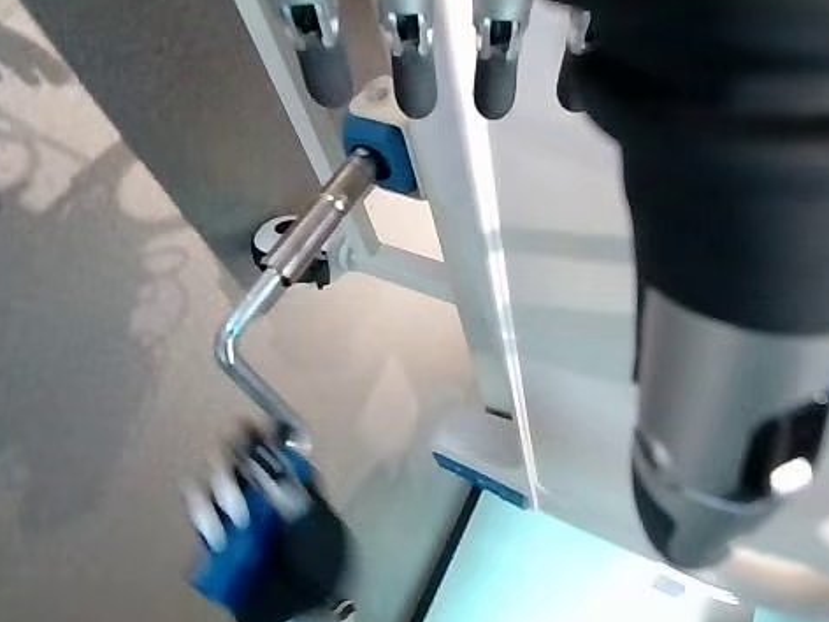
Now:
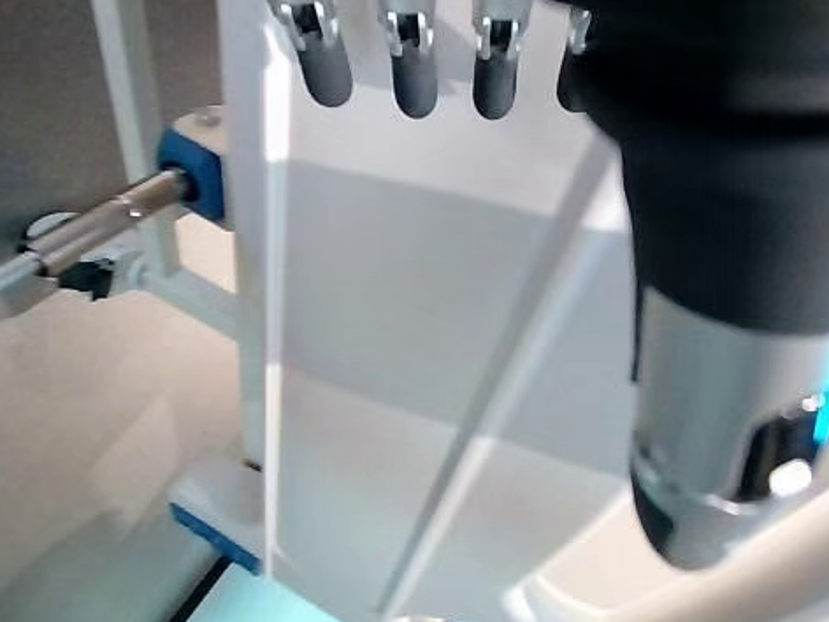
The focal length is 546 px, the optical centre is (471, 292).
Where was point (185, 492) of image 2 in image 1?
[443, 443]
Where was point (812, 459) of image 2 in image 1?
on the gripper
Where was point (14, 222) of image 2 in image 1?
[242, 236]
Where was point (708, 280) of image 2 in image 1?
on the gripper
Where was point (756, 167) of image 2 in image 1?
on the gripper
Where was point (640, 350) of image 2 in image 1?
on the gripper
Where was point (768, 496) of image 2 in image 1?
on the gripper
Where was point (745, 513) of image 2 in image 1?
on the gripper
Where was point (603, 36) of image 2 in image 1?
on the gripper
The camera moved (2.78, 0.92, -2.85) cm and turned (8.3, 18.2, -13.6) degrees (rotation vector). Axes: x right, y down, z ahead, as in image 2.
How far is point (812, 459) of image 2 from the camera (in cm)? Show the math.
In image 1: it moves with the camera, so can't triangulate
Estimated depth ≈ 7.9 cm
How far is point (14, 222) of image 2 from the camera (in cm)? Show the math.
In image 1: (242, 236)
Lens distortion: small
With the camera's turn undone = (242, 236) rotated by (-8.3, -18.2, 13.6) degrees = (20, 226)
Shift in x = 20 - 14 = 6 px, too small to triangulate
Estimated depth ≈ 58.1 cm
